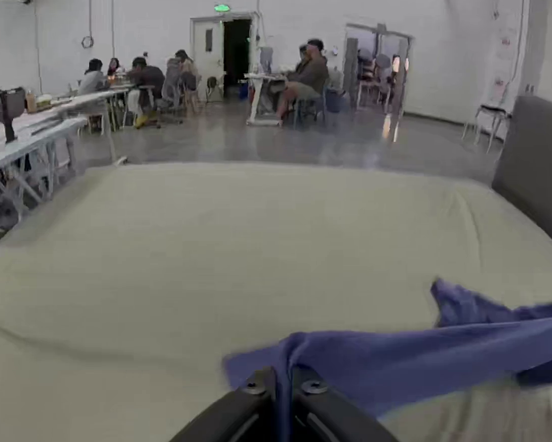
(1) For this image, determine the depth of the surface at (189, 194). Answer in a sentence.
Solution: It's about 0.93 meters away.
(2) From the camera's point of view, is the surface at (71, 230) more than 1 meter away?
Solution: no
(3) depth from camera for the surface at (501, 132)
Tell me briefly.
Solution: Close to 5.68 meters.
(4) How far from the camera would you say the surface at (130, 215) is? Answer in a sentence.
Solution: It's 0.79 meters away.
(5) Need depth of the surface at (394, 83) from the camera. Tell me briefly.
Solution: Around 6.36 meters.
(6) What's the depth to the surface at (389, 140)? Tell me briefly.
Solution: Close to 4.01 meters.
